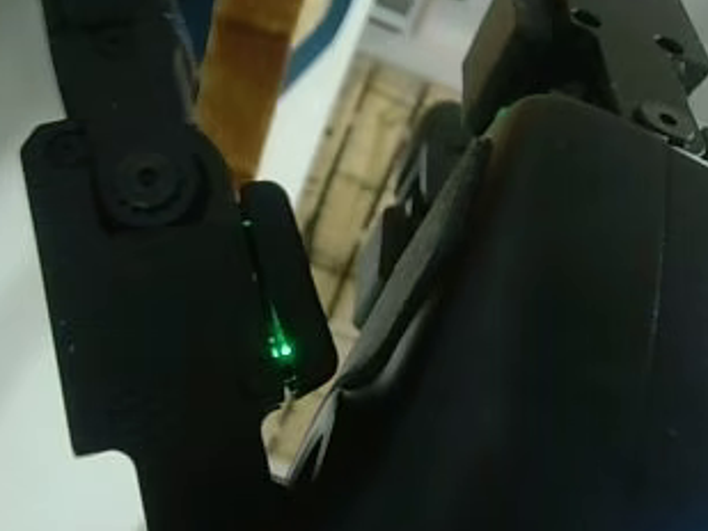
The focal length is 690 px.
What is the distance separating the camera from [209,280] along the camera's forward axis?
76mm

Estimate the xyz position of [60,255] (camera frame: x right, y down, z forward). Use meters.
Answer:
(-0.032, -0.001, 0.074)

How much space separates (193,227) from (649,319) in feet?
0.156

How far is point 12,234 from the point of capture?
150mm

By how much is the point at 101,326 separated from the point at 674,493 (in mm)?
57

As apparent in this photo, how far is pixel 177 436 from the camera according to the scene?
72mm

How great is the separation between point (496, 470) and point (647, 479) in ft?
0.043

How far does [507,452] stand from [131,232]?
0.150ft

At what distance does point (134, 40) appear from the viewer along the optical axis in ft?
0.273

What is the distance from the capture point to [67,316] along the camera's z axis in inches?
2.87

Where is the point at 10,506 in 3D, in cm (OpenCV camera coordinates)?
(-11.4, 8.0, 22.4)

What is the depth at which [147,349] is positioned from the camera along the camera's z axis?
0.074 meters

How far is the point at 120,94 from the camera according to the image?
0.264 ft

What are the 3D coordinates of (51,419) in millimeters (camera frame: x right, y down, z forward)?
(-103, 52, 229)

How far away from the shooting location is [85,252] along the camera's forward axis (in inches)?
2.94

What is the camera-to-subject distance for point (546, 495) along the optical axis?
0.057 metres

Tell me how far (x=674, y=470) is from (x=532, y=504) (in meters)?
0.013
